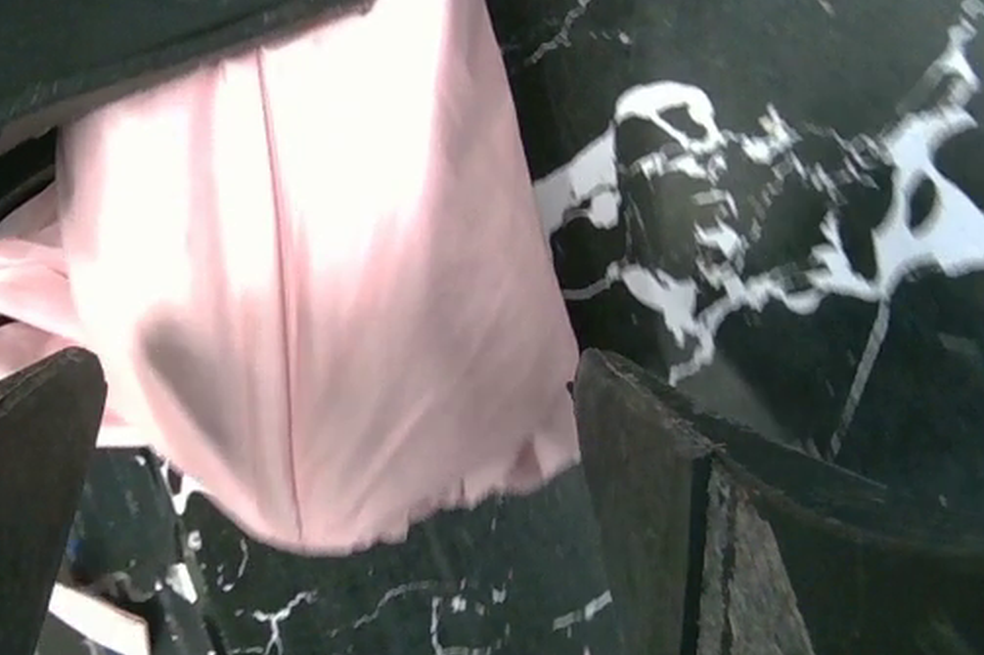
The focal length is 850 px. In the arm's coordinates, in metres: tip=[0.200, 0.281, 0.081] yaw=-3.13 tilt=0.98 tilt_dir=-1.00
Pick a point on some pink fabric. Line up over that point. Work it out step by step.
Pink fabric: pixel (286, 249)
Going straight down, the gripper lands at: (332, 366)
Gap right in the image ≈ -0.007 m
Gap up in the image ≈ 0.021 m
Image right, in the arm's axes = (cos(yaw), sin(yaw)) = (cos(-3.13), sin(-3.13)) = (-1.000, -0.012)
Image up, in the arm's axes = (-sin(yaw), cos(yaw)) = (0.012, -1.000)
Move = gap right × image right + gap up × image up = -0.007 × (-1.000, -0.012) + 0.021 × (0.012, -1.000) = (0.007, -0.021) m
Target = tip + move = (0.200, 0.281) + (0.007, -0.021) = (0.207, 0.260) m
Length of the move = √(0.007² + (-0.021)²) = 0.022 m
Lined up to begin with (within 0.02 m)? 0.022 ≥ 0.02, so no
